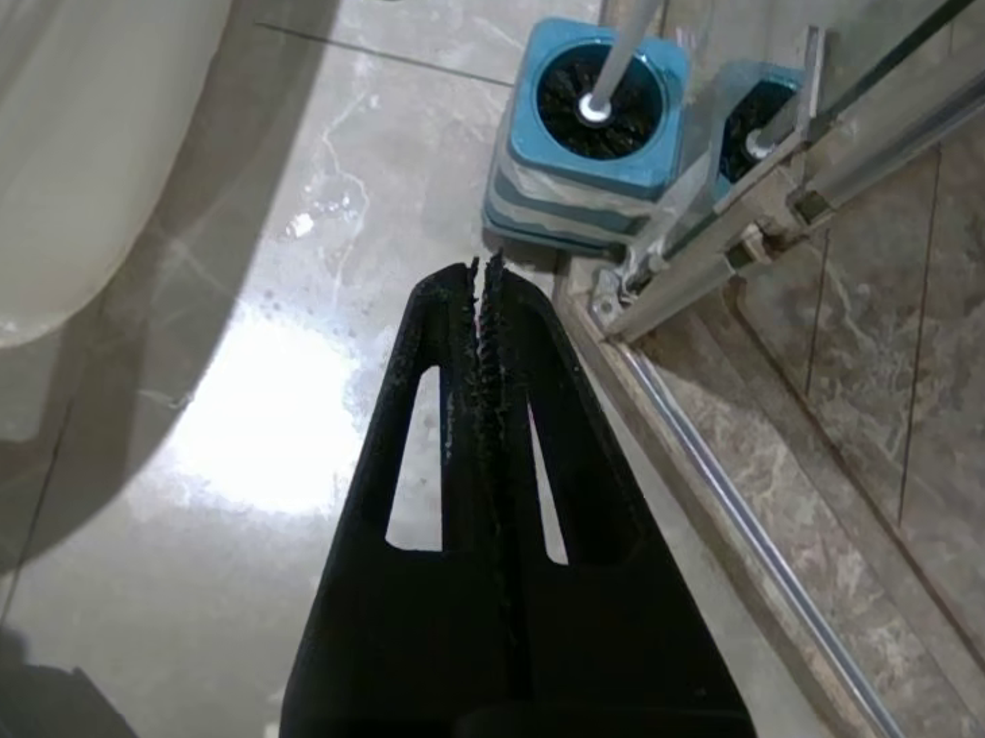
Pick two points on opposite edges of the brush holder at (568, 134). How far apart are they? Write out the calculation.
Real span ≈ 10.6 cm
Opposite edges: (504, 121), (678, 157)
Span in pixels = √((678 - 504)² + (157 - 121)²) = 178 px
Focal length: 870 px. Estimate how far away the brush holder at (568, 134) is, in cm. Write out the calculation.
Distance from the camera = focal length × real span / span in pixels = 870 × 10.6 / 178 = 51.8 cm
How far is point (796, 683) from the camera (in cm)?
62.5
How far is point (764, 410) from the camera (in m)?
0.62
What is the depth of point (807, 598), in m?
0.59
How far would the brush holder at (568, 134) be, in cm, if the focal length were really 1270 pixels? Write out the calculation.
Distance from the camera = focal length × real span / span in pixels = 1270 × 10.6 / 178 = 75.6 cm
